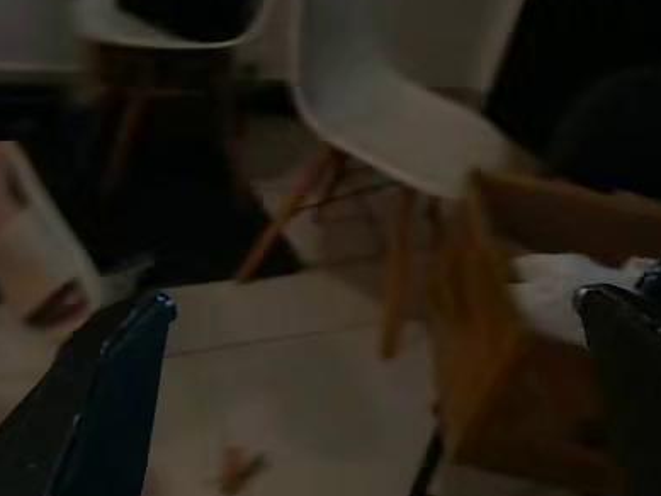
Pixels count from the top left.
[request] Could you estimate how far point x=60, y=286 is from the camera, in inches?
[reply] From where the picture was taken, point x=60, y=286 is about 29.5in away.
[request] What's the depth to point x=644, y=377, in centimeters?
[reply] The distance from the camera to point x=644, y=377 is 9.1cm.
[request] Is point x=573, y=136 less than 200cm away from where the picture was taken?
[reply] Yes
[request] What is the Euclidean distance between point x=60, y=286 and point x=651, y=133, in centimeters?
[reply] The real-world distance between point x=60, y=286 and point x=651, y=133 is approximately 77.9cm.
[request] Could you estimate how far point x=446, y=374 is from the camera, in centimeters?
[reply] Relative to the camera, point x=446, y=374 sits at a depth of 76.9cm.
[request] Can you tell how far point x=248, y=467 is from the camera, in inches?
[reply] The distance from the camera to point x=248, y=467 is 41.4in.
